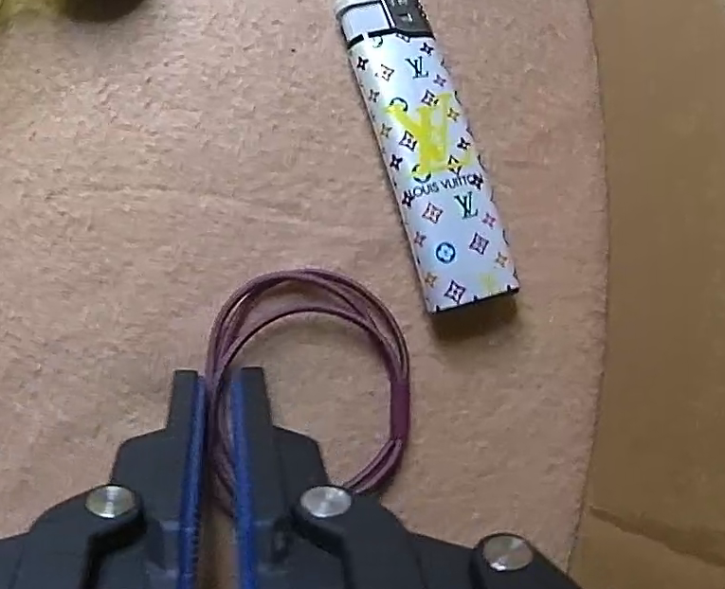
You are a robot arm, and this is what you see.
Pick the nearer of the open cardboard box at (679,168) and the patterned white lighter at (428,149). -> the open cardboard box
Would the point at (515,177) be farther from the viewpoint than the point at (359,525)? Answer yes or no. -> yes
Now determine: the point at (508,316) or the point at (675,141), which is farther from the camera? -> the point at (508,316)
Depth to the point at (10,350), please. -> 11.8 cm
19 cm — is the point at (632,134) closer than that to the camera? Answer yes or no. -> yes
